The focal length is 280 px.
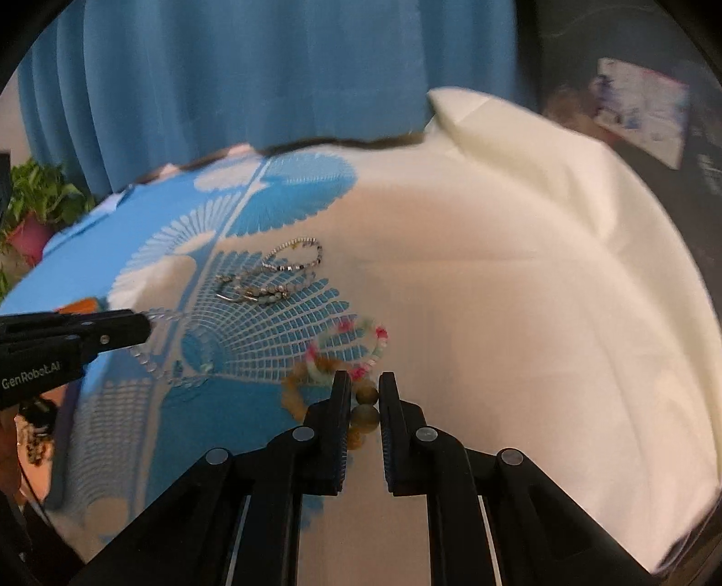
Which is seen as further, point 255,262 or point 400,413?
point 255,262

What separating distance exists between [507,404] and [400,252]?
15.5 centimetres

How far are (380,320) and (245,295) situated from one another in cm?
11.4

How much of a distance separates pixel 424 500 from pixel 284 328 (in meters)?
0.144

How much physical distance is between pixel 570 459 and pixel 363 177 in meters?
0.384

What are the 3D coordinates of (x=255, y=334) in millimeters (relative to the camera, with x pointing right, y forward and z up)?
(-76, 192, -29)

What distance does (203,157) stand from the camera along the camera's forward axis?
48.9 centimetres

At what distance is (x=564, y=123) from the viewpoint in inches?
12.54

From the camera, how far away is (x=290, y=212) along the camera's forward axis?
12.27 inches

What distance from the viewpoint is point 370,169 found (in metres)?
0.388

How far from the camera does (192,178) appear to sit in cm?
46.8

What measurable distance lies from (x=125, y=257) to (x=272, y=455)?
39.7cm

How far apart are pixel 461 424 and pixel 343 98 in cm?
47.4

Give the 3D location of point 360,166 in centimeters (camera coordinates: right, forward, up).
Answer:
(-0.1, 39.8, 19.3)

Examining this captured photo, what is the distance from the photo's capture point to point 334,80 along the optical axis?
36.6 cm

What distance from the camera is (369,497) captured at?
115mm

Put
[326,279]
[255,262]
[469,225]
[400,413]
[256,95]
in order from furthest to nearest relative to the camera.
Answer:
[256,95] → [469,225] → [255,262] → [326,279] → [400,413]

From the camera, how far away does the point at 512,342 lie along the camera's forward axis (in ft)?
0.570

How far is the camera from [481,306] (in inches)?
7.80

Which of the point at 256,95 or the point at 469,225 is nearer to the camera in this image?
the point at 469,225

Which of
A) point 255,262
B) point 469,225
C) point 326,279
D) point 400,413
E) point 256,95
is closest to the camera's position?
point 400,413

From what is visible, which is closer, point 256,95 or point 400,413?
point 400,413

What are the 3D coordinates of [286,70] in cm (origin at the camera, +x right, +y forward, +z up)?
(-12.5, 35.4, 38.1)
